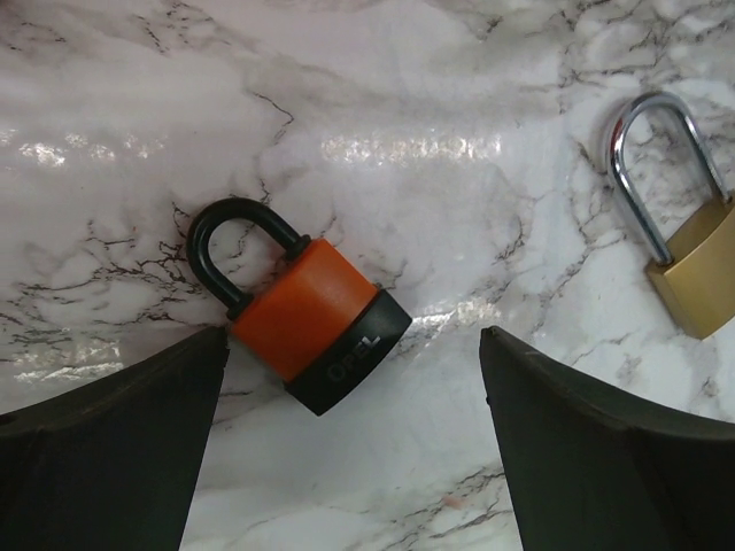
- How much distance separates the camera from point x=587, y=158? [inches]
- 7.4in
- Looking at this photo, what's the depth of point x=381, y=31? [inches]
- 6.0in
- Tell me the distance between the camera and point x=461, y=188. [inches]
- 6.8in
- What depth would a depth sensor at the camera report for point x=85, y=440? [inches]
- 3.0in
- camera-to-point x=404, y=75 minus camera-to-point x=643, y=403? [inches]
- 2.9in
- Find the distance between point x=85, y=440 and point x=381, y=31. [inches]
- 5.7in
